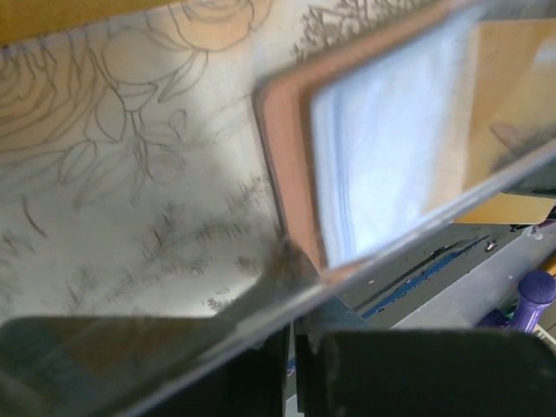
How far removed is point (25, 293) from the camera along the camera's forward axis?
96mm

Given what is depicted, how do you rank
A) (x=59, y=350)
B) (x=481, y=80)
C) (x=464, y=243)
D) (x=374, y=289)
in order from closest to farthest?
1. (x=59, y=350)
2. (x=481, y=80)
3. (x=374, y=289)
4. (x=464, y=243)

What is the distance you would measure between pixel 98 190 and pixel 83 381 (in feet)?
0.211

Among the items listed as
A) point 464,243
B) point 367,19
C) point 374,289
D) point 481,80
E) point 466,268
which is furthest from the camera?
point 466,268

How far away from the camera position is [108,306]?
0.115m

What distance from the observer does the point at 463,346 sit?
32 millimetres

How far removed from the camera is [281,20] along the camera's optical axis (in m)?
0.085

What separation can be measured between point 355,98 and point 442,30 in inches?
1.23

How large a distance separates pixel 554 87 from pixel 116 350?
0.529 ft

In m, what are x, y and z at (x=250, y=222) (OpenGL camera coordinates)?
(-0.008, -0.004, -0.126)

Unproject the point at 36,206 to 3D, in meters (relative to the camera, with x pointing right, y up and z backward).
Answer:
(-0.050, 0.000, -0.083)

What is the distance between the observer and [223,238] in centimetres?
12.3

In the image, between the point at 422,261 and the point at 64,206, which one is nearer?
the point at 64,206

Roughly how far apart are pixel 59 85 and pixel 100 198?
1.10 inches

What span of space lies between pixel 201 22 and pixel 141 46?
0.012m

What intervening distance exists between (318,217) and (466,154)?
0.062 m

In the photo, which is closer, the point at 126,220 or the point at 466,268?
the point at 126,220

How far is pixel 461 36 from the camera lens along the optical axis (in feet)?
0.365

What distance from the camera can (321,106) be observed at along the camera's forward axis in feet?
0.345

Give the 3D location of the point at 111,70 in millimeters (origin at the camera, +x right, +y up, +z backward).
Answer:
(-31, 26, -73)

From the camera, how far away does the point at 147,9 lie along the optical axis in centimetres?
7.0

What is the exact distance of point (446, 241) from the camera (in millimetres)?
240

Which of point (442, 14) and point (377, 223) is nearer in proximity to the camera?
point (442, 14)
